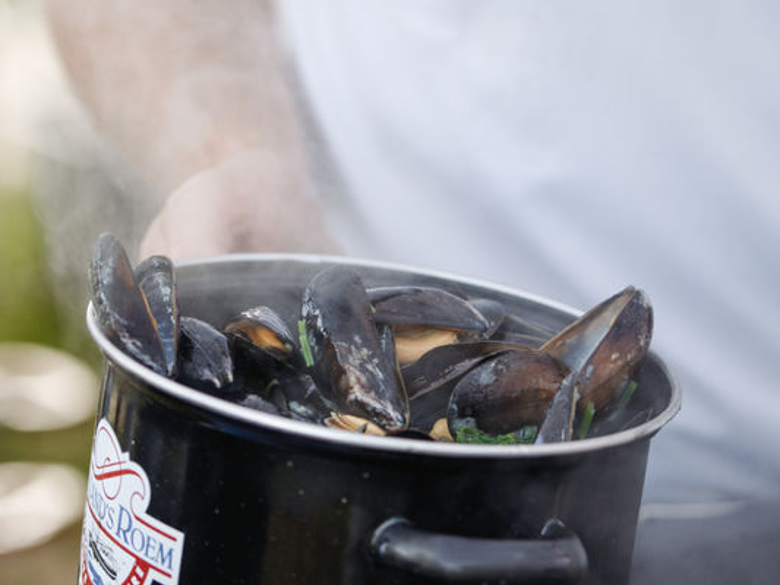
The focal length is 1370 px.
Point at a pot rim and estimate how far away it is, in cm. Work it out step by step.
Location: (357, 438)
Endpoints: (90, 332), (669, 420)
Size in pixels = √((669 - 90)² + (420 - 332)²) = 586 px
True size ≈ 18.2 cm
Depth = focal length × true size / size in pixels = 1370 × 18.2 / 586 = 42.5 cm
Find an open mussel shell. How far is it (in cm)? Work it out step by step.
Location: (351, 350)
Endpoints: (319, 272), (387, 429)
Size in pixels = √((387 - 319)² + (429 - 272)²) = 171 px
True size ≈ 6.5 cm
Depth = focal length × true size / size in pixels = 1370 × 6.5 / 171 = 52.1 cm
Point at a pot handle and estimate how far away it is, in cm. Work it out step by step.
Location: (482, 555)
Endpoints: (370, 547), (586, 562)
Size in pixels = √((586 - 370)² + (562 - 547)²) = 217 px
True size ≈ 6.7 cm
Depth = focal length × true size / size in pixels = 1370 × 6.7 / 217 = 42.3 cm
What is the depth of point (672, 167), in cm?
73.1
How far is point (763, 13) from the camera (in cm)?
67.6
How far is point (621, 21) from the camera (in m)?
0.719
